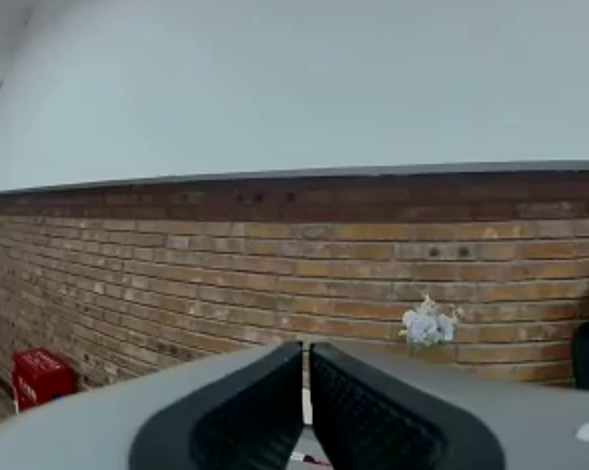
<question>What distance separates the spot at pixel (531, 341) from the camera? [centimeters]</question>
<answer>71.8 cm</answer>
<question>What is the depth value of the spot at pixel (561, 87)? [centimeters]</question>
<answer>59.6 cm</answer>
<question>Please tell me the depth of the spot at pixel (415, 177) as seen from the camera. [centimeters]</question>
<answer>86.5 cm</answer>
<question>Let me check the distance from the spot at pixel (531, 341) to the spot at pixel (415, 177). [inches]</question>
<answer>23.6 in</answer>
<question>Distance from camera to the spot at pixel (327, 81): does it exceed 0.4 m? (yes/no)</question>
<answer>yes</answer>
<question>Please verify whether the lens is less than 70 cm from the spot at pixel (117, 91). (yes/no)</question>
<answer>no</answer>
